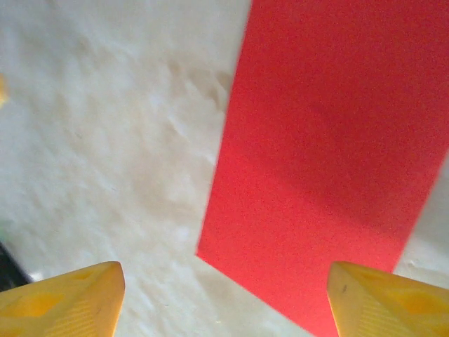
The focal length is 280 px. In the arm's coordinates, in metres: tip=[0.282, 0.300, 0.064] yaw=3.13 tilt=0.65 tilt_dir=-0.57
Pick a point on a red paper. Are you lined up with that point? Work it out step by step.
Red paper: at (335, 137)
Going straight down, the gripper lands at: (286, 228)
Error right in the image ≈ 0.021 m
Error up in the image ≈ 0.046 m
Image right, in the arm's axes = (cos(yaw), sin(yaw)) = (cos(3.13), sin(3.13)) = (-1.000, 0.012)
Image up, in the arm's axes = (-sin(yaw), cos(yaw)) = (-0.012, -1.000)
Move = error right · image right + error up · image up = 0.021 · (-1.000, 0.012) + 0.046 · (-0.012, -1.000) = (-0.022, -0.046) m
New position = tip + move = (0.282, 0.300) + (-0.022, -0.046) = (0.260, 0.254) m
Distance to move = √((-0.022)² + (-0.046)²) = 0.051 m
Lined up (within 0.02 m)? 0.051 ≥ 0.02, so no
